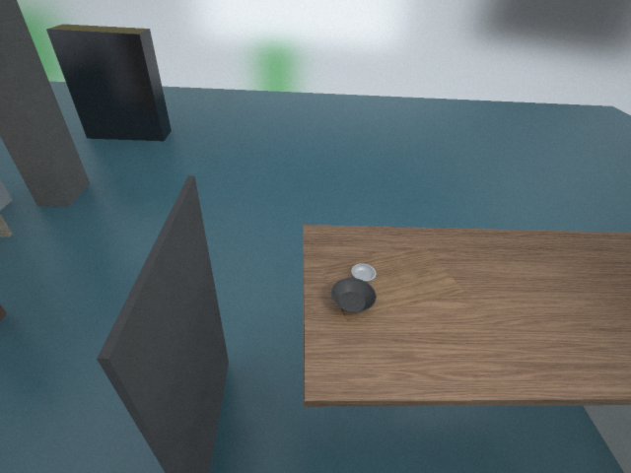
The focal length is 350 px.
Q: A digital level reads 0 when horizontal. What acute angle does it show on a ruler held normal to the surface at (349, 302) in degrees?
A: 90 degrees.
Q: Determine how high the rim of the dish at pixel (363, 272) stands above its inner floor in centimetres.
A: 1.5 centimeters.
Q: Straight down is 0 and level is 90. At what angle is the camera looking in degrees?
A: 51 degrees.
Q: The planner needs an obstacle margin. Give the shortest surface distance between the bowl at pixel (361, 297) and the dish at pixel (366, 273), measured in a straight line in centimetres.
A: 2.2 centimeters.
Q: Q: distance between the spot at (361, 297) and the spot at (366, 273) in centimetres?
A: 9.8 centimeters.
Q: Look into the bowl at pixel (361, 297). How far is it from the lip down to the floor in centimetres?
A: 3.0 centimeters.
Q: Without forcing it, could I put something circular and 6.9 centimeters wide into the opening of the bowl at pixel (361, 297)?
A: Yes.
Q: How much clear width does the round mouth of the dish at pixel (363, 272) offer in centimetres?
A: 6.2 centimeters.
